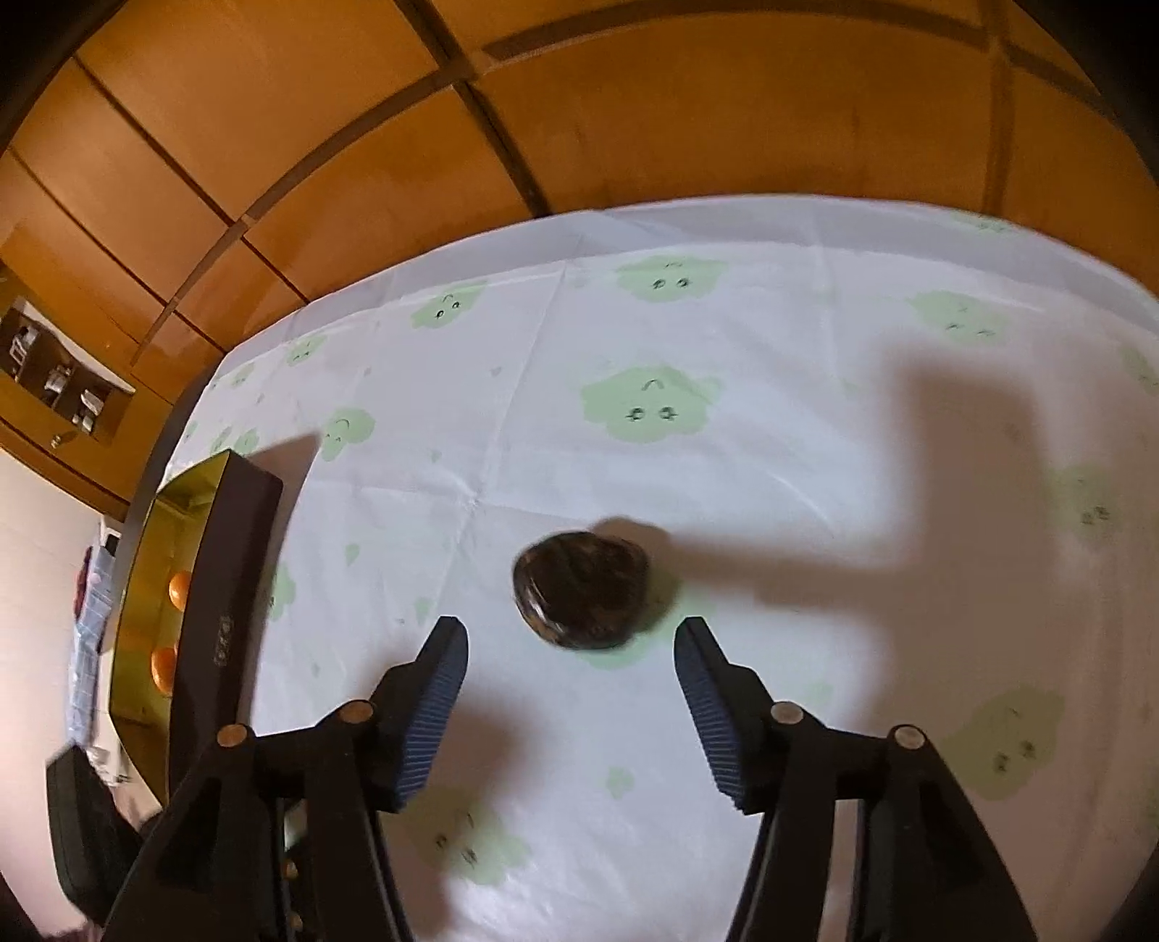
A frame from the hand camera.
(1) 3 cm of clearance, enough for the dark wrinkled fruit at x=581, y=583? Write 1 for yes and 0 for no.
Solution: 0
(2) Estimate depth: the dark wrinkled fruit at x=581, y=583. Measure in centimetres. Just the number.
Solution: 15.2
